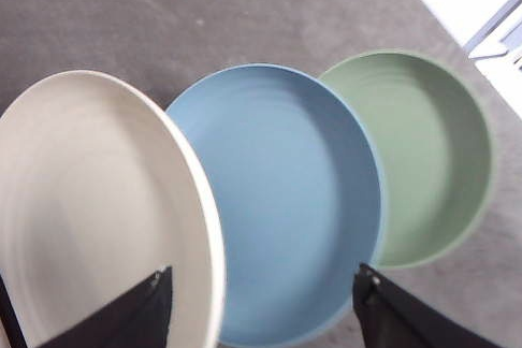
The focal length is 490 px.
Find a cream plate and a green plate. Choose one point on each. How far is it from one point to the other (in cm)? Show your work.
Cream plate: pixel (86, 236), depth: about 29.7 cm
Green plate: pixel (418, 155), depth: about 45.3 cm
Offset across the image: about 25.7 cm
Depth offset = 45.3 - 29.7 = 15.6 cm
Straight-line distance = sqrt(offset across the image^2 + depth offset^2) = sqrt(25.7^2 + 15.6^2) = 30.1 cm
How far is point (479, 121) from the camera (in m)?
0.414
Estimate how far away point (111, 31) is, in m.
0.541
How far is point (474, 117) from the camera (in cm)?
41.7
